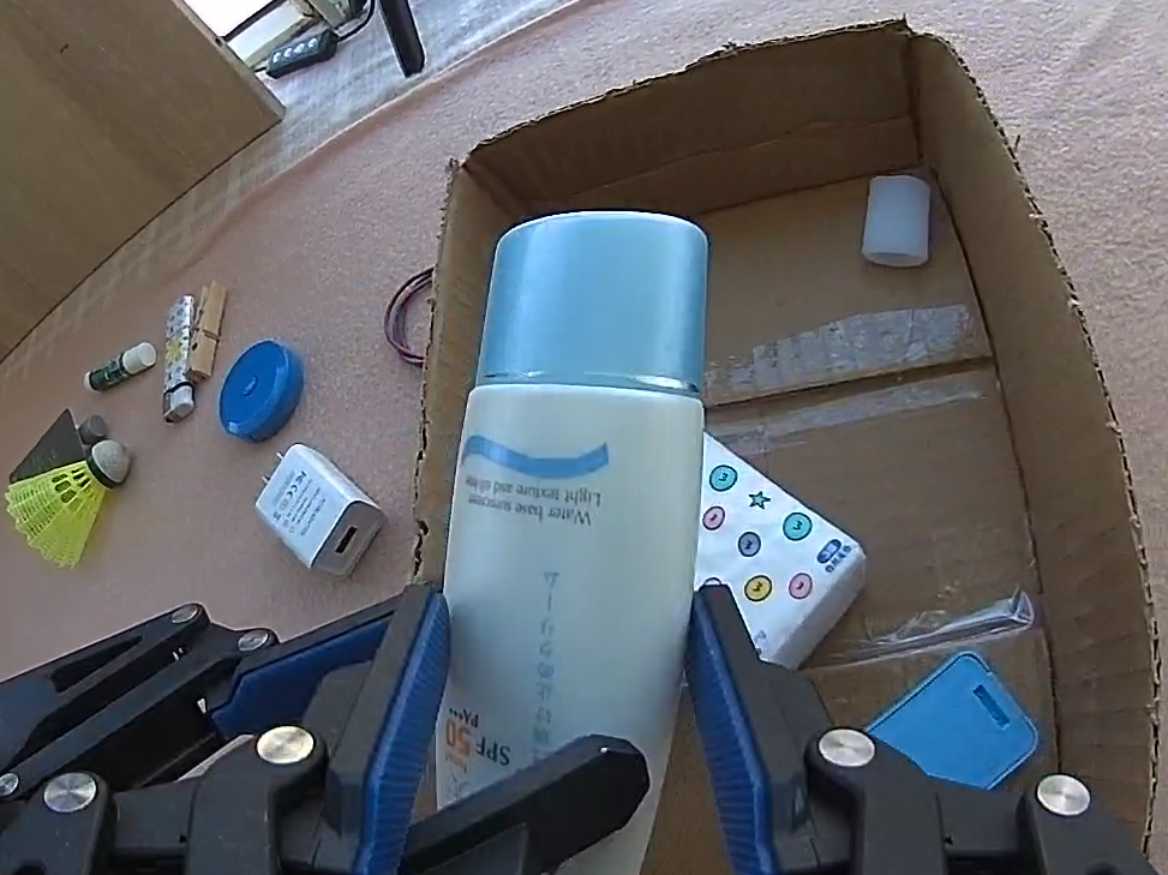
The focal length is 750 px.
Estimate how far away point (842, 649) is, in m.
0.192
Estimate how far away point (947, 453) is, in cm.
19.7
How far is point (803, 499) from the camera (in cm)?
21.3
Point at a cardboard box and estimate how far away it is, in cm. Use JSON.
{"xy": [935, 408], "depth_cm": 20.3}
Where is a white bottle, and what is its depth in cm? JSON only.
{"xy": [575, 484], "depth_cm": 11.6}
